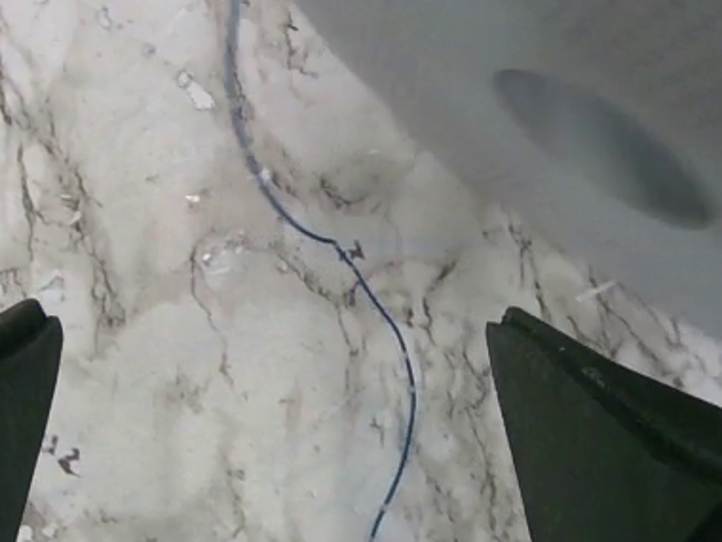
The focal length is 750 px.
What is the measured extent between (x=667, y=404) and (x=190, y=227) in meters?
0.221

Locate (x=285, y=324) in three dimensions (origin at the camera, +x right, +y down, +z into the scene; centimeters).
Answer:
(-2.9, 2.0, 28.2)

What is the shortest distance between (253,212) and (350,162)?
4.2cm

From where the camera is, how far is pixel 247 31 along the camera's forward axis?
11.42 inches

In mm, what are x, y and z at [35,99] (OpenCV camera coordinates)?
(-135, -71, 295)

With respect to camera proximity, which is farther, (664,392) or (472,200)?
(472,200)

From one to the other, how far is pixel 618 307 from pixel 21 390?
0.691ft

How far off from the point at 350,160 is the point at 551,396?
0.182 metres

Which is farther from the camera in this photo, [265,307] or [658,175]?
[265,307]

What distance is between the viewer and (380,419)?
27.8cm

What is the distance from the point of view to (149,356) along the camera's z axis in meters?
0.285

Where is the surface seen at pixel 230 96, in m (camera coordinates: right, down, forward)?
(-0.052, -0.069, 0.289)

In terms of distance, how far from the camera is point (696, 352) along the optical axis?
0.891 feet

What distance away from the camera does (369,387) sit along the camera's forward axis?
279mm

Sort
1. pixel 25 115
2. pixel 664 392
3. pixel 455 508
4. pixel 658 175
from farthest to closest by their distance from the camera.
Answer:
pixel 25 115, pixel 455 508, pixel 658 175, pixel 664 392

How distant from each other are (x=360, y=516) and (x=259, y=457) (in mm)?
42

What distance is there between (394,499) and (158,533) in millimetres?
90

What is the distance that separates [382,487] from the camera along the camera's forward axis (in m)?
0.276

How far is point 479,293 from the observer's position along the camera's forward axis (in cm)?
27.8

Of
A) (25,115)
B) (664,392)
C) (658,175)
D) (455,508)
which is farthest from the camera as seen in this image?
(25,115)

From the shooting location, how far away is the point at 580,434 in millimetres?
105

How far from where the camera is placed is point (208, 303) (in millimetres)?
285
